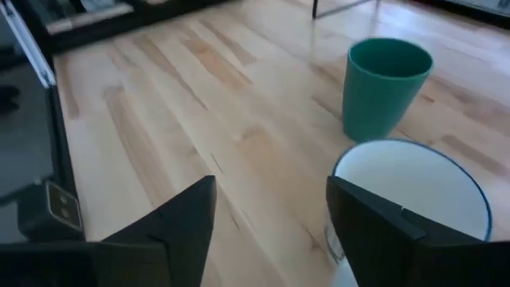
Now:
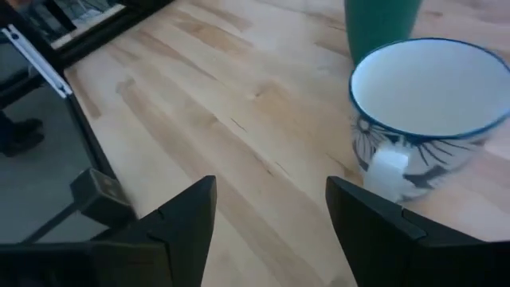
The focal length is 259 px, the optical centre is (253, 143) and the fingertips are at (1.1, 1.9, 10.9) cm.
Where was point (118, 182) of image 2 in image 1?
[76, 199]
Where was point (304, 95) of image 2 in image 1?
[291, 149]
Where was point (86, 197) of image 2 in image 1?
[33, 216]
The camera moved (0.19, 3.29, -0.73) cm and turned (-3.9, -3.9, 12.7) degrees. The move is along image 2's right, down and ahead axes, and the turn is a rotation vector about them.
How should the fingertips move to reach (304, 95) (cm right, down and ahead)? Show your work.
In image 1: (291, 149)
Lens distortion: small
Without the rotation = (291, 149) rotated by (3.9, 3.9, -12.7) degrees = (308, 121)
Disparity in y = 121 - 95 = 26 px
Pixels from centre = 121 - 143 = -22 px
Depth = (focal length * move down - pixels from centre * move ahead) / disparity = (259 * 3.29 - (-22) * (-0.73)) / 26 = (852.11 - 16.06) / 26 = 836.05 / 26 = 32.2 cm
Right of the camera = (x - centre x) * depth / focal length = (304 - 253) * 32.2 / 259 = 6.3 cm
Down from the camera = (y - centre y) * depth / focal length = (95 - 143) * 32.2 / 259 = -6.0 cm
Offset = (right, down, depth) - fingertips = (6.3, -6.0, 32.2) - (1.1, 1.9, 10.9) = (5.2, -7.9, 21.3) cm
Between the fingers? no
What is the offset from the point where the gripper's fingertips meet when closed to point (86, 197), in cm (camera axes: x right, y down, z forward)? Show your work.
In image 1: (33, 216)
Lens distortion: small
Without the rotation = (33, 216) rotated by (3.9, 3.9, -12.7) degrees = (83, 235)
Disparity in y = 235 - 197 = 38 px
Pixels from centre = 235 - 143 = 92 px
Depth = (focal length * move down - pixels from centre * move ahead) / disparity = (259 * 3.29 - 92 * (-0.73)) / 38 = (852.11 - (-67.16)) / 38 = 919.27 / 38 = 24.2 cm
Right of the camera ≈ -15.8 cm
Down from the camera ≈ 5.1 cm
Offset = (right, down, depth) - fingertips = (-15.8, 5.1, 24.2) - (1.1, 1.9, 10.9) = (-16.9, 3.2, 13.3) cm
Between the fingers? no
